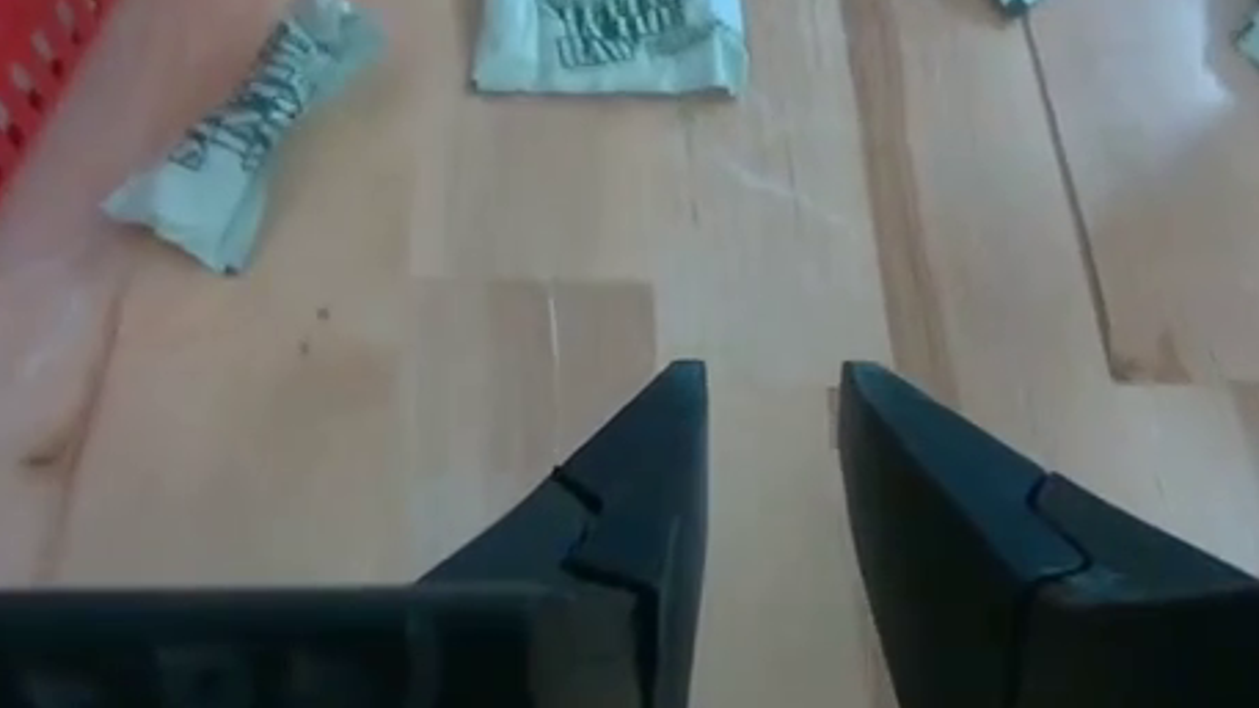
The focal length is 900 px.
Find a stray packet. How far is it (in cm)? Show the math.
Pixel: (196, 196)
Opposite edges: (168, 242), (367, 21)
Apparent size = √((367 − 168)² + (242 − 21)²) = 297 px
True size ≈ 5.0 cm
Depth = focal length × true size ÷ apparent size = 900 × 5.0 ÷ 297 = 15.2 cm
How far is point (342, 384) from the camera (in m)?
0.15
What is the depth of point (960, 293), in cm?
17.3
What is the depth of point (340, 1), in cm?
15.6
